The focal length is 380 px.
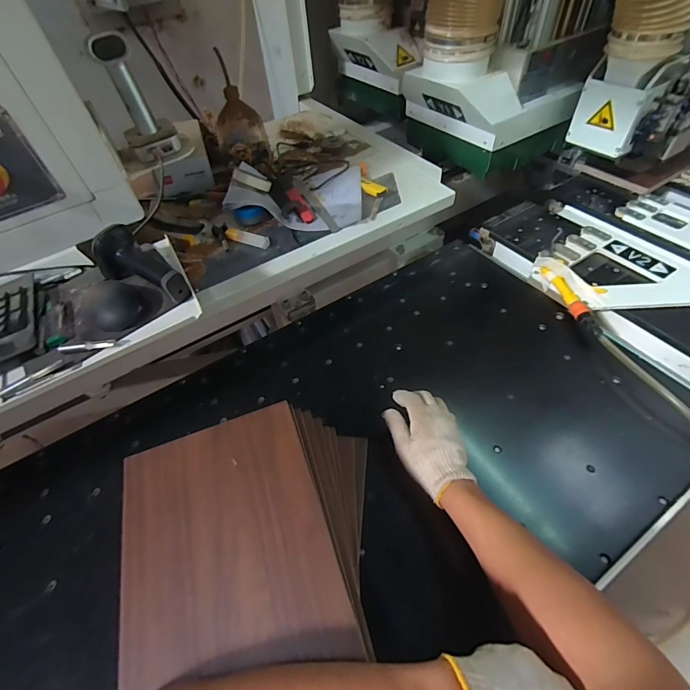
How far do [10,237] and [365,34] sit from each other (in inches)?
39.91

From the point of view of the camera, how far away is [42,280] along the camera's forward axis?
55.5 centimetres

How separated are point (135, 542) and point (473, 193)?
1.313 m

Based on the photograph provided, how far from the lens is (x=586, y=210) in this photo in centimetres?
97.1

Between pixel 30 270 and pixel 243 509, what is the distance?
1.644 ft

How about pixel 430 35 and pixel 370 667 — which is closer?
pixel 370 667

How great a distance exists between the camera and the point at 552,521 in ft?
1.765

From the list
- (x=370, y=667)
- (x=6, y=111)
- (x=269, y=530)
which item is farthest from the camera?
(x=6, y=111)

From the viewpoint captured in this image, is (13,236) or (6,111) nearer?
(6,111)

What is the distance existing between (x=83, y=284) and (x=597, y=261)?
997 millimetres

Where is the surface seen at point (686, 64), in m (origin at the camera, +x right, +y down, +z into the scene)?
(0.729, -0.605, 0.790)

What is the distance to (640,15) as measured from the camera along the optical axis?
72.1 centimetres

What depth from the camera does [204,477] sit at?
1.409ft

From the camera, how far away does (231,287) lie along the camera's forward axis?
667 mm

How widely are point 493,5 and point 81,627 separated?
1.303 meters

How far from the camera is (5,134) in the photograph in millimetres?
451

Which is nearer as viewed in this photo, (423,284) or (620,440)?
(620,440)

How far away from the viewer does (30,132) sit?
1.508 feet

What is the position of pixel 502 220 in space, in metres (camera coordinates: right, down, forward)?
(0.405, -0.326, 0.965)

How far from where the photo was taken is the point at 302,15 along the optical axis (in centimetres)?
102.3

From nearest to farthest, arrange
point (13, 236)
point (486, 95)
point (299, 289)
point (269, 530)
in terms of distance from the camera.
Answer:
point (269, 530), point (13, 236), point (486, 95), point (299, 289)

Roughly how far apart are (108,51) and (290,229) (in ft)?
1.280

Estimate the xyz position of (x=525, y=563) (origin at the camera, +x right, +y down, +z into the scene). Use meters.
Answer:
(0.180, 0.216, 0.399)
